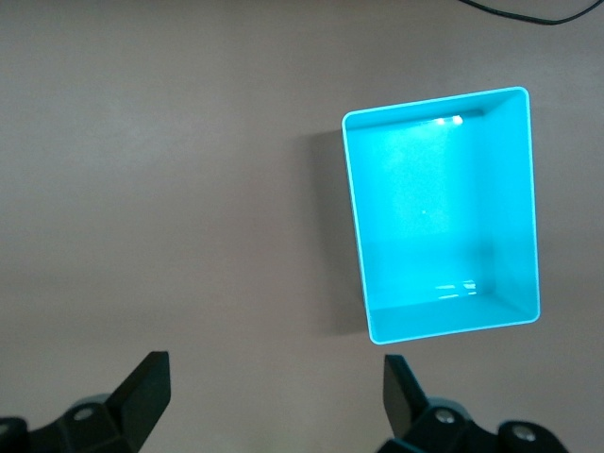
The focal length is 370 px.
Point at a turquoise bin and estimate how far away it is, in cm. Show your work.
Location: (441, 167)
Edges: (355, 227), (534, 204)
Size in pixels = sqrt((534 - 355)^2 + (227 - 204)^2) = 180 px
Actual size: about 25.2 cm
Depth = focal length * actual size / size in pixels = 370 * 25.2 / 180 = 51.8 cm
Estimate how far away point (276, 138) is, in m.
0.571
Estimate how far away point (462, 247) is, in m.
0.595
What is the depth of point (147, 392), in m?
0.129
